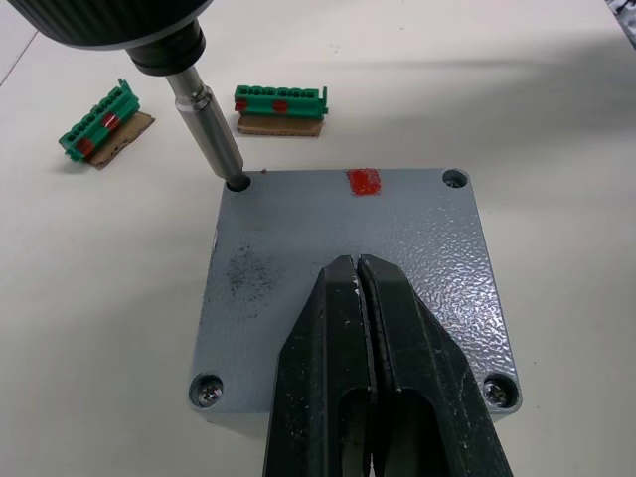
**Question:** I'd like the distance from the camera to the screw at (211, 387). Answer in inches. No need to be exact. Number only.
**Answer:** 3

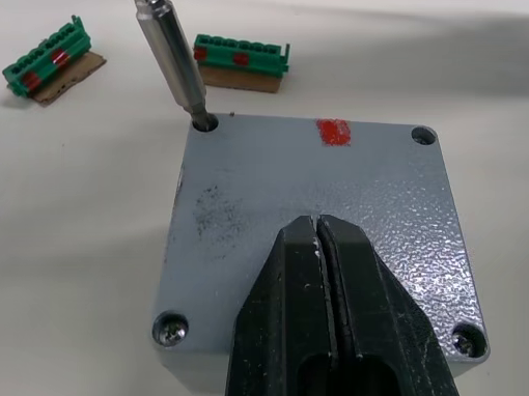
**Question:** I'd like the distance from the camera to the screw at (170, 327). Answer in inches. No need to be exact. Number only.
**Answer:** 3

